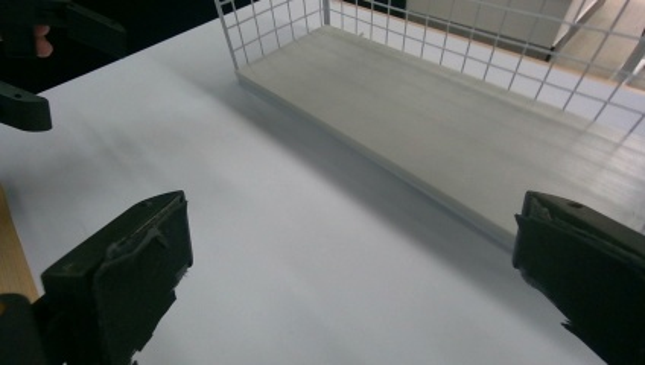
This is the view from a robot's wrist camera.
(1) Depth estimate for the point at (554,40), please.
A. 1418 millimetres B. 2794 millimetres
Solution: A.
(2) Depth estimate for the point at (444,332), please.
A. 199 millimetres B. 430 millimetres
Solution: A.
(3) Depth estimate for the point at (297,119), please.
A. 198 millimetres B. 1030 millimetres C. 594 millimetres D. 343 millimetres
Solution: D.
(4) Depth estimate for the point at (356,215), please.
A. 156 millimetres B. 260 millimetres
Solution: B.
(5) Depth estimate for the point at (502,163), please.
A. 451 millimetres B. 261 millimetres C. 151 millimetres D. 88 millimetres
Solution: B.
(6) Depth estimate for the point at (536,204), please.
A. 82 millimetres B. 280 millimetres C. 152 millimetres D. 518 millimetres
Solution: A.
